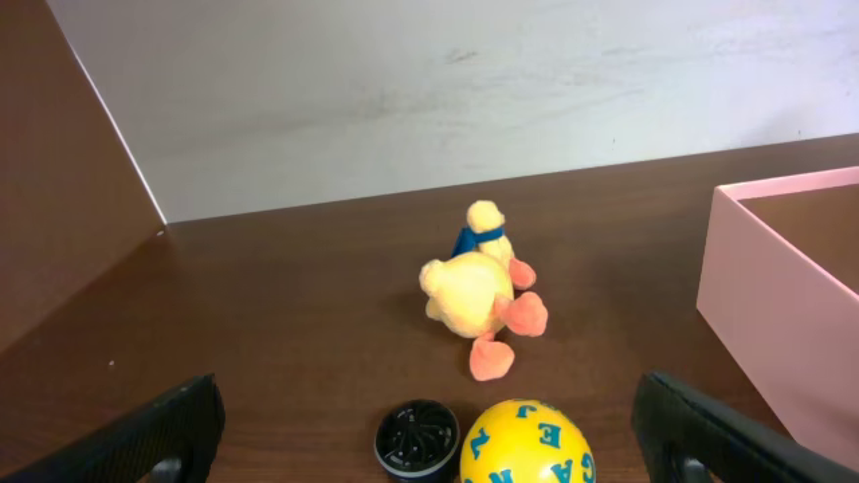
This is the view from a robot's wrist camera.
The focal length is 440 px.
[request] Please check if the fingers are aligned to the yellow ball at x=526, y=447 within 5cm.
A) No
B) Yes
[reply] A) No
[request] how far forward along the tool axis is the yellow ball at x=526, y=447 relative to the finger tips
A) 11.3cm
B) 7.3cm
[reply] B) 7.3cm
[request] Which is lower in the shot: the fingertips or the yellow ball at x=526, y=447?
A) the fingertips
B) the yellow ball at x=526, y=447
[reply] B) the yellow ball at x=526, y=447
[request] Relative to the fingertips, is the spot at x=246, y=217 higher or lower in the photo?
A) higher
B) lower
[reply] A) higher
